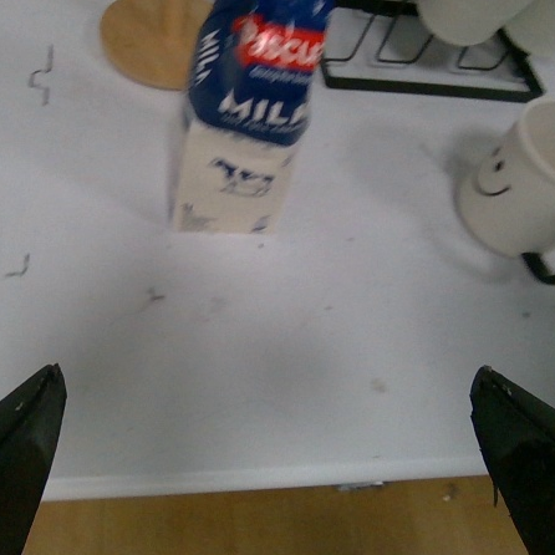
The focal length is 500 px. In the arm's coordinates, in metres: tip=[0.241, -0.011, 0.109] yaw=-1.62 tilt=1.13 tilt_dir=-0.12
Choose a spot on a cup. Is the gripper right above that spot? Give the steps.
Cup: pixel (541, 188)
Where the gripper would land: (168, 511)
Offset right in the picture ~ 0.224 m
Offset up in the picture ~ 0.184 m
Picture right, in the arm's axes = (cos(yaw), sin(yaw)) = (cos(-1.62), sin(-1.62)) = (-0.049, -0.999)
Picture up, in the arm's axes = (-sin(yaw), cos(yaw)) = (0.999, -0.049)
Move = offset right * picture right + offset up * picture up = 0.224 * (-0.049, -0.999) + 0.184 * (0.999, -0.049) = (0.173, -0.233) m
New position = tip + move = (0.241, -0.011) + (0.173, -0.233) = (0.414, -0.244) m
Length of the move = sqrt(0.173**2 + (-0.233)**2) = 0.290 m
Lined up (within 0.02 m)? 0.290 >= 0.02, so no
